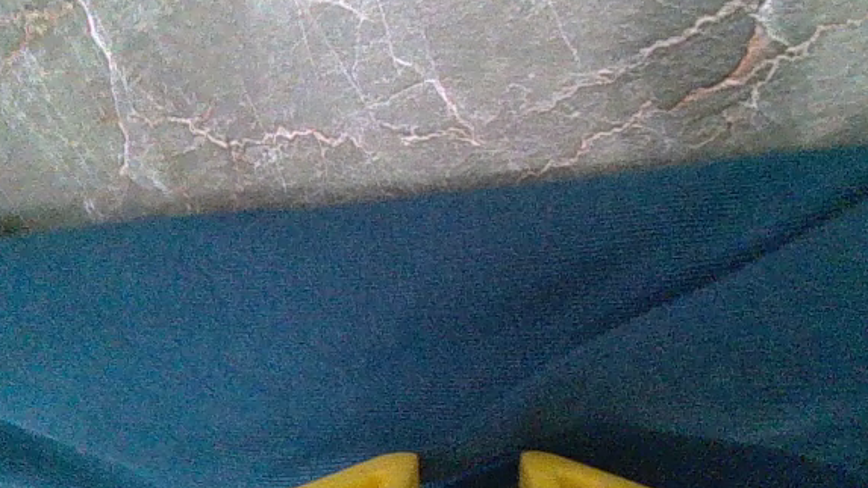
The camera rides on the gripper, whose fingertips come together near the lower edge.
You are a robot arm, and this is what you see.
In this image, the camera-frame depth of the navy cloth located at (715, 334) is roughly ninety-three millimetres.
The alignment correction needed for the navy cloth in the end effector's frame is thirty-nine millimetres right and twenty-one millimetres up.
